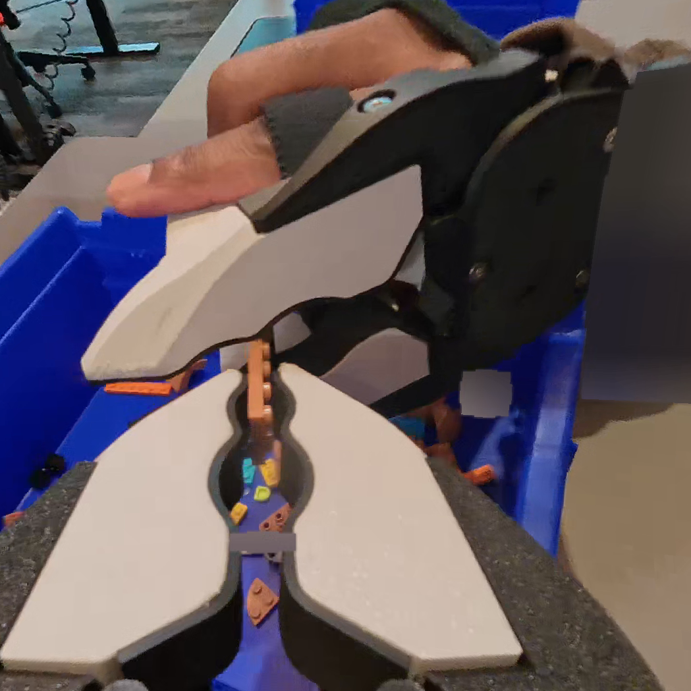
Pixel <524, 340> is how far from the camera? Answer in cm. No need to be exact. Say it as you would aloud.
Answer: Eighteen centimetres.
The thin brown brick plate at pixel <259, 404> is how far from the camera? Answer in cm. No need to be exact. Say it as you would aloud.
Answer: Twelve centimetres.
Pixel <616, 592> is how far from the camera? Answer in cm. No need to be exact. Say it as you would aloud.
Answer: Twenty-eight centimetres.
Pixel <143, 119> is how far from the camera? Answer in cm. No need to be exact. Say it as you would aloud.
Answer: Two hundred forty-four centimetres.
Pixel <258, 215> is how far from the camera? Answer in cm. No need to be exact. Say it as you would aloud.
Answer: Twelve centimetres.
